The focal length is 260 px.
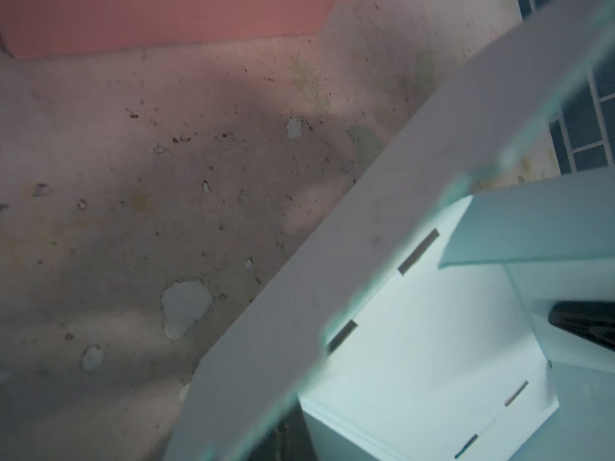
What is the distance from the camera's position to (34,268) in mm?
70

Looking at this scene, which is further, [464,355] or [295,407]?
[464,355]

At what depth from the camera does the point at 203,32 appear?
0.372 feet

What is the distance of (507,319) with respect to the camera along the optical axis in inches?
5.62

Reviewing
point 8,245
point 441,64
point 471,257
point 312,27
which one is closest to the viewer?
point 8,245

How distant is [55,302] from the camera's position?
72 mm

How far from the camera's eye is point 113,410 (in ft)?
0.247

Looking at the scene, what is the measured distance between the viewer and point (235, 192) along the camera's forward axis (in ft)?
0.382

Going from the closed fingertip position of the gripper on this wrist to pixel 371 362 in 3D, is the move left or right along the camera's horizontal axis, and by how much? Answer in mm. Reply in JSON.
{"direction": "right", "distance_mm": 38}

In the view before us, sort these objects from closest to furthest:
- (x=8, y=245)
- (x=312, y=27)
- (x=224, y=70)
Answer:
(x=8, y=245), (x=224, y=70), (x=312, y=27)

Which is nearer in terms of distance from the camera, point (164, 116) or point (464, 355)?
point (164, 116)

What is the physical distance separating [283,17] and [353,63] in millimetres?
66

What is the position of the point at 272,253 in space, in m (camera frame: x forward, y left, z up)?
(0.123, 0.018, -0.011)

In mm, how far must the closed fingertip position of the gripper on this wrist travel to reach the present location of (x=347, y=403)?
39

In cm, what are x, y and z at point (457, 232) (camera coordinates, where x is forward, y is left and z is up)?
(10.7, -5.7, -0.2)

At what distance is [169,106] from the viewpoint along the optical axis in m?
0.105

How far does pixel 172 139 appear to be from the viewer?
10.3 cm

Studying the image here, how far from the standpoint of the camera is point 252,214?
120 mm

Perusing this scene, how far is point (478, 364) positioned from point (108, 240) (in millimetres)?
184

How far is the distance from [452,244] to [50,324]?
141 millimetres

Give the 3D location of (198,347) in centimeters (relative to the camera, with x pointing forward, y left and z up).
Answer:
(9.5, 4.3, -4.3)

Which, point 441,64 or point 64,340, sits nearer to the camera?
point 64,340

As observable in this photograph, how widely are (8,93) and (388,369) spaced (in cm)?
16.9

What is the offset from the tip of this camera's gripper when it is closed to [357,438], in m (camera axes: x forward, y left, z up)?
(0.030, -0.034, -0.034)

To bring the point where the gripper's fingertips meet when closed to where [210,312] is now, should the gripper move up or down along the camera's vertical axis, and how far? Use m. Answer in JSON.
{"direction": "up", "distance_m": 0.027}

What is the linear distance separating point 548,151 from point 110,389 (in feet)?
1.996

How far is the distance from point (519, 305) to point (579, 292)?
2.5cm
